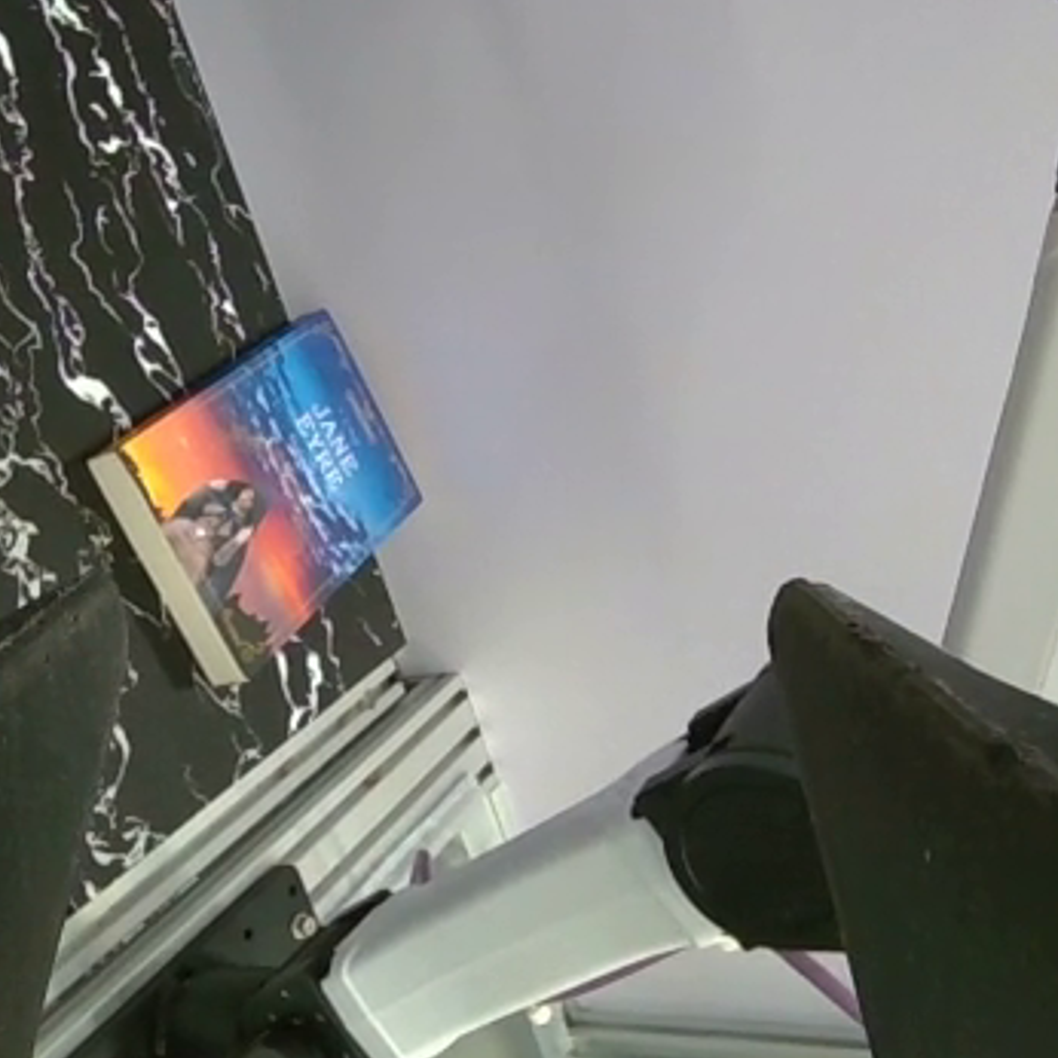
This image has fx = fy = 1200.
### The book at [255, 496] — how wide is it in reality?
143 millimeters

